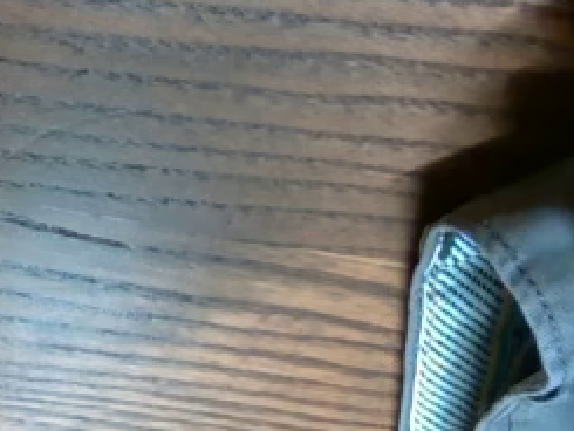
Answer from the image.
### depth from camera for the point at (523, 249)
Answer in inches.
5.1

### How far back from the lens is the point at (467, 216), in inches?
5.3

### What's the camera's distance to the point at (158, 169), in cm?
12.8

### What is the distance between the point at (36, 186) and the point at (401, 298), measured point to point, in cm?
7.9

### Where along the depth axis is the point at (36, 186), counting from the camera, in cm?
12.3

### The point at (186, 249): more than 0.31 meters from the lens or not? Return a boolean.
False

